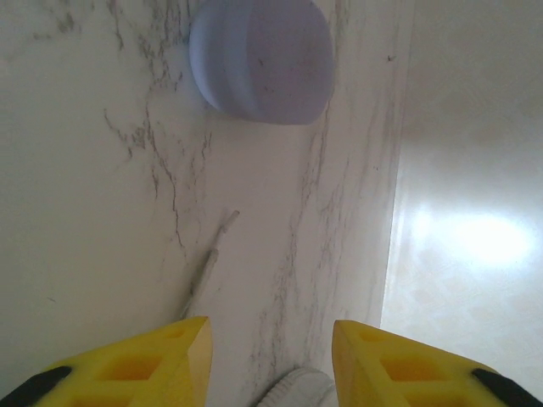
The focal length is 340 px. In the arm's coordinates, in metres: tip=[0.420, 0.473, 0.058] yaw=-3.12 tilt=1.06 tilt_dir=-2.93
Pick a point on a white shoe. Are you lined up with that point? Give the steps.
White shoe: pixel (306, 387)
Spot straight below the gripper: (171, 297)
Gap right in the image ≈ 0.085 m
Gap up in the image ≈ -0.101 m
Image right, in the arm's axes = (cos(yaw), sin(yaw)) = (cos(-3.12), sin(-3.12)) = (-1.000, -0.022)
Image up, in the arm's axes = (-sin(yaw), cos(yaw)) = (0.022, -1.000)
Move = gap right × image right + gap up × image up = 0.085 × (-1.000, -0.022) + (-0.101) × (0.022, -1.000) = (-0.087, 0.099) m
Target = tip + move = (0.420, 0.473) + (-0.087, 0.099) = (0.333, 0.572) m
Distance to move = √((-0.087)² + 0.099²) = 0.132 m
Lined up (within 0.02 m)? 0.132 ≥ 0.02, so no
